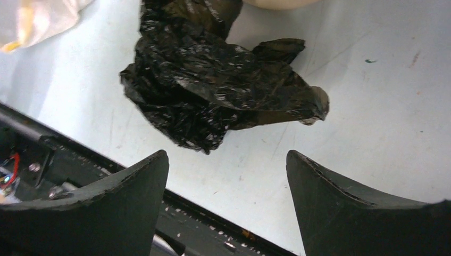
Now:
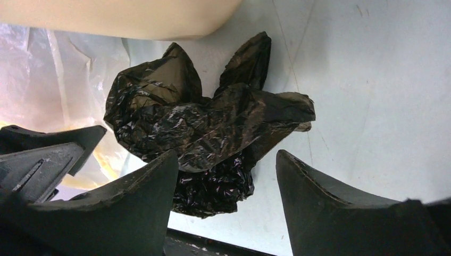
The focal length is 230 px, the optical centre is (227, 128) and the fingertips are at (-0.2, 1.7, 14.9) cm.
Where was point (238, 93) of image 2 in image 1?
[288, 71]
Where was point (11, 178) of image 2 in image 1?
out of view
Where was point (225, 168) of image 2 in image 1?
[219, 116]
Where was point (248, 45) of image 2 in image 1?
[293, 41]
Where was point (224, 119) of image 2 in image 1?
[270, 82]
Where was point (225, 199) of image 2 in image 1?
[204, 141]
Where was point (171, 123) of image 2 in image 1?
[221, 54]
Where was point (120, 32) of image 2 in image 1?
out of view
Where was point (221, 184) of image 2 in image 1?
[209, 127]
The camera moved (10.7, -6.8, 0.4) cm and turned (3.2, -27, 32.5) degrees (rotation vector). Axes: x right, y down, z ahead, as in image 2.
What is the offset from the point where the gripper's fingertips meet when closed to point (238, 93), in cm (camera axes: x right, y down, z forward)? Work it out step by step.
Same point in image 1: (288, 71)
Lens distortion: small
Without the rotation = (288, 71) rotated by (-3.2, 27, -32.5) degrees = (371, 9)
Disparity in x = 371 - 238 = 133 px
Pixels from centre = 371 - 227 = 144 px
Depth = (focal length * move right - pixels from centre * move ahead) / disparity = (230 * 10.7 - 144 * 0.4) / 133 = (2461 - 57.6) / 133 = 2403.4 / 133 = 18.1 cm
Right of the camera = (x - centre x) * depth / focal length = (238 - 227) * 18.1 / 230 = 0.9 cm
Down from the camera = (y - centre y) * depth / focal length = (93 - 128) * 18.1 / 230 = -2.8 cm
Offset = (right, down, depth) - fingertips = (0.9, -2.8, 18.1) - (-0.2, 1.7, 14.9) = (1.1, -4.5, 3.2) cm
If I closed now, would that point be between the fingertips? no
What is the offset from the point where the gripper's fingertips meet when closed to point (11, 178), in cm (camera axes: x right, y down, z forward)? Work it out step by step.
Same point in image 1: out of view, so can't triangulate
Depth by eye ≈ 21.1 cm
Right of the camera ≈ -20.1 cm
Down from the camera ≈ 4.7 cm
Offset = (right, down, depth) - fingertips = (-20.1, 4.7, 21.1) - (-0.2, 1.7, 14.9) = (-19.9, 3.0, 6.2) cm
If I closed now, would that point be between the fingertips? no
